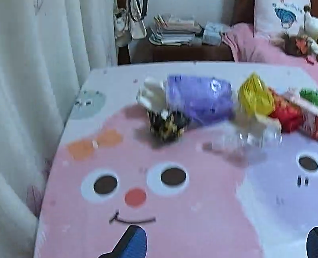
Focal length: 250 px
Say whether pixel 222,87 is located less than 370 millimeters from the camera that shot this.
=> No.
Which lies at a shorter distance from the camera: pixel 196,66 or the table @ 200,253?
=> The table @ 200,253.
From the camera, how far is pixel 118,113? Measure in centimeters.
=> 51 centimeters.
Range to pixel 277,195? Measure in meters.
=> 0.32 meters.
